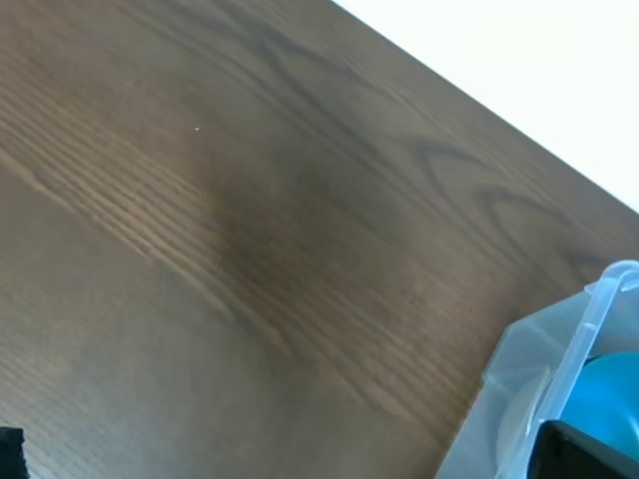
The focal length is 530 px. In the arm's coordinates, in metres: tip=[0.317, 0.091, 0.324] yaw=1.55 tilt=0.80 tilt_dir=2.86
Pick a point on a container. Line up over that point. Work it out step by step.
Container: pixel (630, 314)
Going straight down, the gripper lands at: (156, 437)
Offset right in the picture ≈ 0.348 m
Offset up in the picture ≈ 0.092 m
Picture right, in the arm's axes = (cos(yaw), sin(yaw)) = (cos(1.55), sin(1.55)) = (0.021, 1.000)
Picture up, in the arm's axes = (-sin(yaw), cos(yaw)) = (-1.000, 0.021)
Move = offset right × picture right + offset up × picture up = 0.348 × (0.021, 1.000) + 0.092 × (-1.000, 0.021) = (-0.085, 0.350) m
Goal = tip + move = (0.317, 0.091) + (-0.085, 0.350) = (0.232, 0.441) m
Length of the move = √((-0.085)² + 0.350²) = 0.360 m
Lined up before moving (within 0.02 m)? 0.360 ≥ 0.02, so no
